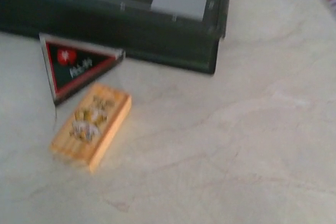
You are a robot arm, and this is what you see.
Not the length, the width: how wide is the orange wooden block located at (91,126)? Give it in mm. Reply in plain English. The estimated width of the orange wooden block located at (91,126) is 31 millimeters.
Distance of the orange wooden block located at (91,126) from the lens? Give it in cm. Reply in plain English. The orange wooden block located at (91,126) lies at roughly 19.7 centimeters from the camera.
